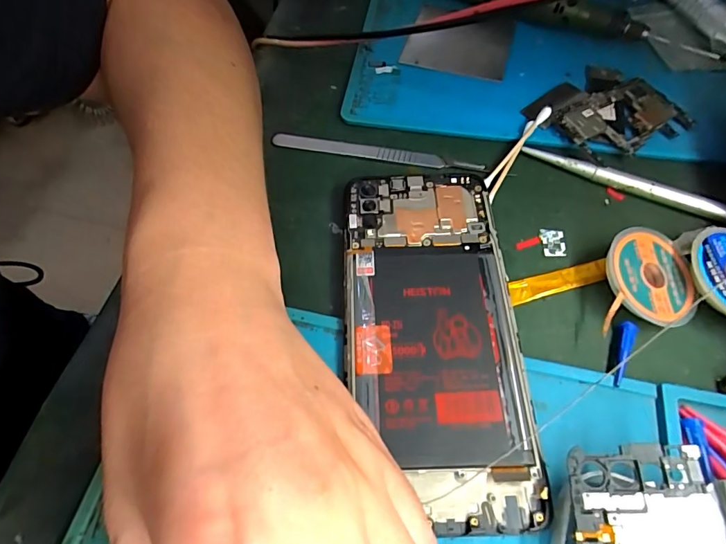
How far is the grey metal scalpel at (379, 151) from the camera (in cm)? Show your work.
Opposite edges: (271, 138), (486, 168)
Real size: about 12.3 cm
Apparent size = sqrt((486 - 271)^2 + (168 - 138)^2) = 217 px
Focal length: about 430 px
Depth = focal length * real size / apparent size = 430 * 12.3 / 217 = 24.4 cm
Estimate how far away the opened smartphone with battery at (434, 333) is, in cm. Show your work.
Opposite edges: (396, 175), (467, 534)
Real size: about 15.9 cm
Apparent size = sqrt((467 - 396)^2 + (534 - 175)^2) = 366 px
Depth = focal length * real size / apparent size = 430 * 15.9 / 366 = 18.7 cm
